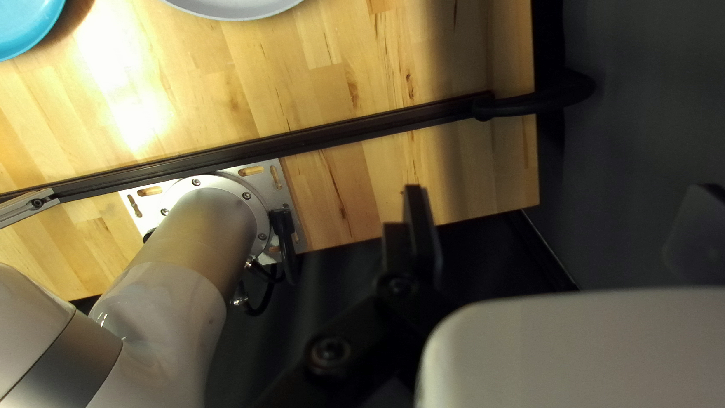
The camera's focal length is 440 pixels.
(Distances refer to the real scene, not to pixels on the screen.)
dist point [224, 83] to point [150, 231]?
Somewhere around 20.5 cm.

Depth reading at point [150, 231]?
It's about 52.4 cm away.

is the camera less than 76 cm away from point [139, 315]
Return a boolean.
True

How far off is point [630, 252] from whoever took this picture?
It's 46.8 cm away.

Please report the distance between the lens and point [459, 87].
45.4 cm, roughly.

